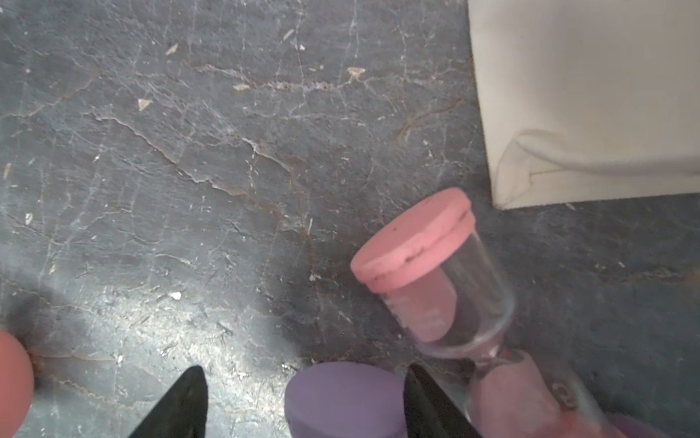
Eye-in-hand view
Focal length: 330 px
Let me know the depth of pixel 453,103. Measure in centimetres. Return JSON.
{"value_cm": 13.6}

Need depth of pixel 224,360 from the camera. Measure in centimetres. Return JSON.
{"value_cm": 13.1}

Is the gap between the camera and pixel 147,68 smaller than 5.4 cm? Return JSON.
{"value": false}

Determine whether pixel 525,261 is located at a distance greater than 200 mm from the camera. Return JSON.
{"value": false}

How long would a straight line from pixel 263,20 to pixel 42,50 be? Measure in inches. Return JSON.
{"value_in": 3.8}

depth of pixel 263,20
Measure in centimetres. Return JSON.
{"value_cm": 13.0}

